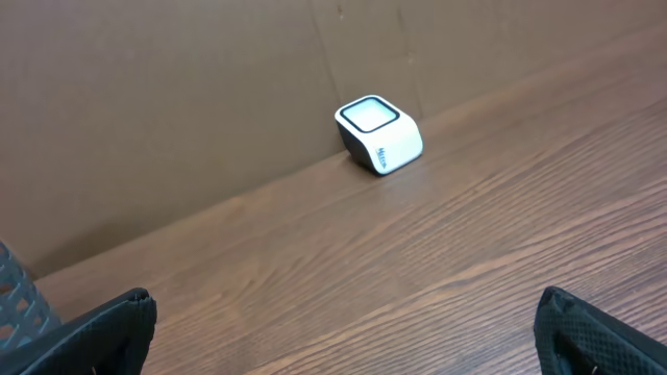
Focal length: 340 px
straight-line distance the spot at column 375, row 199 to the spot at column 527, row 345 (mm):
258
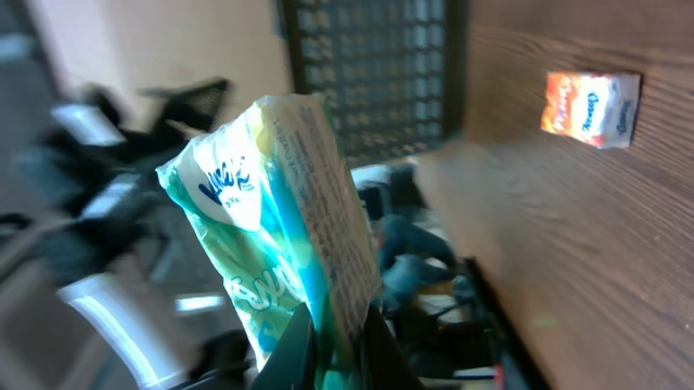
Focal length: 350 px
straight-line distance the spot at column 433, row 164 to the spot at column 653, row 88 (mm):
556
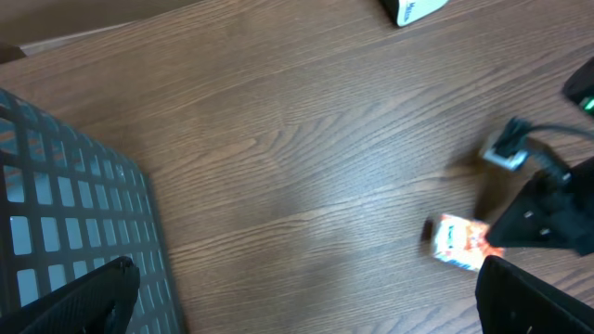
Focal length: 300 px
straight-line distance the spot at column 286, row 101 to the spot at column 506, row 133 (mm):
277
